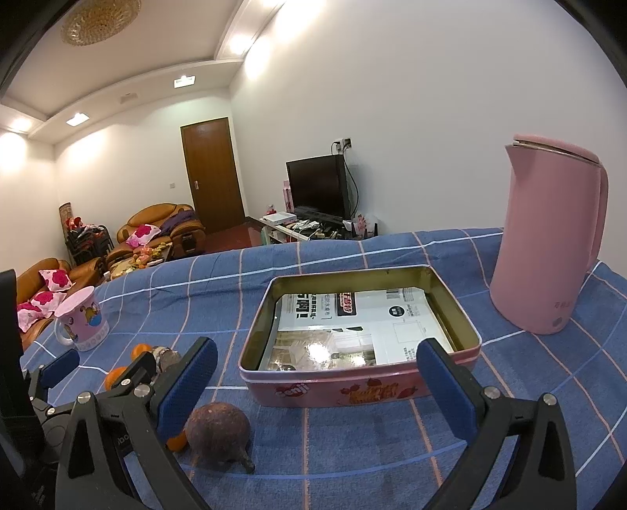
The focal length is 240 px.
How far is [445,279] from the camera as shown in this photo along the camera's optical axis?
0.305 meters

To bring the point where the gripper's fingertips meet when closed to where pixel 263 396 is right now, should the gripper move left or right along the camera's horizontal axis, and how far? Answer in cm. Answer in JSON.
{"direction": "left", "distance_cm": 4.3}

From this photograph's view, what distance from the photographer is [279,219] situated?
2.150m

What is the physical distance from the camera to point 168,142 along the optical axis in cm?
314.8

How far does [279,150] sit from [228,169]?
1963 millimetres

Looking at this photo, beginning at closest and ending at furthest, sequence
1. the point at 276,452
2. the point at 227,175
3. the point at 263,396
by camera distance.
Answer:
the point at 276,452 < the point at 263,396 < the point at 227,175

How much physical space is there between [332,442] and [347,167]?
169.1cm

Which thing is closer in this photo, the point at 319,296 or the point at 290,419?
the point at 290,419

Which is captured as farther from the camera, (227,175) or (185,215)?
(227,175)

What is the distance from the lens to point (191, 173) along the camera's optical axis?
3.570 m

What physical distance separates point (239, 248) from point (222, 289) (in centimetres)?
300.0

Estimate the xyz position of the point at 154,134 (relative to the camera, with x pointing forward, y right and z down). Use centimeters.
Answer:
(295.3, -278.0, -233.0)

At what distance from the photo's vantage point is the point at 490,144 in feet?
2.329

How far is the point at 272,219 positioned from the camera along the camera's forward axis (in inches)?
85.04

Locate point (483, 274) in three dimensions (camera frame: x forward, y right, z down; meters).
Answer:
(0.301, 0.254, 0.007)

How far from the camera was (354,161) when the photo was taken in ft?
4.973

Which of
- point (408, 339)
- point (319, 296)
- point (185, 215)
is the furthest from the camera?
point (185, 215)

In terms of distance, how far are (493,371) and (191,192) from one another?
4473 mm

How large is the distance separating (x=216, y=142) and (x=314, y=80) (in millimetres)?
2881

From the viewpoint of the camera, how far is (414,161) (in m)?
1.113

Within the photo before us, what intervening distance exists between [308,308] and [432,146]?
111.3 centimetres

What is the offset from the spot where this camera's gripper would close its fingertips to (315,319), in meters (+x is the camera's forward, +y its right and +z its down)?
(0.158, -0.002, 0.022)

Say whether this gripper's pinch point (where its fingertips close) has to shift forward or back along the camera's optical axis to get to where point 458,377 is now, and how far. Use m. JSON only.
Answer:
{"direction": "back", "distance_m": 0.060}

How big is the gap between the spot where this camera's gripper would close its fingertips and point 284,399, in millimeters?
84

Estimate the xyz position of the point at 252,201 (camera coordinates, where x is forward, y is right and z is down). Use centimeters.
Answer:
(388.6, -108.2, -116.3)

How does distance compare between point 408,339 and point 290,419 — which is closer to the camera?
point 290,419

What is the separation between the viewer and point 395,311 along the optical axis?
281 millimetres
